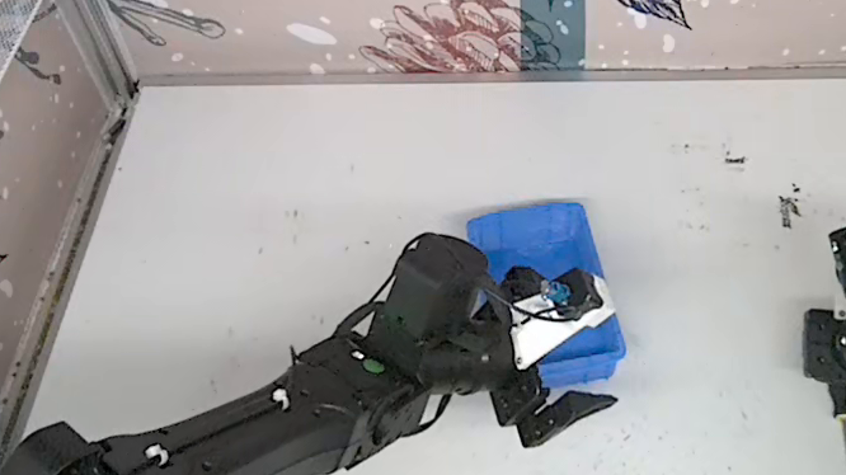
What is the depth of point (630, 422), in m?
0.928
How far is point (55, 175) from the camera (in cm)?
115.1
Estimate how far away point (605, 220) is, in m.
1.096
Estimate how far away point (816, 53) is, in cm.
126.6
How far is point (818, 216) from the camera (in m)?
1.091
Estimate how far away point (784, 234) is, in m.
1.079
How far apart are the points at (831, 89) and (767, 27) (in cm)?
12.9
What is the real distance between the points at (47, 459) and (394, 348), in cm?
26.3
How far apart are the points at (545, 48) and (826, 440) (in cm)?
60.0
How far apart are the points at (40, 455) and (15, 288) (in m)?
0.664
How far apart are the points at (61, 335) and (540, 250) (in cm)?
52.9
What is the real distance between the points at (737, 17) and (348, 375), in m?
0.787
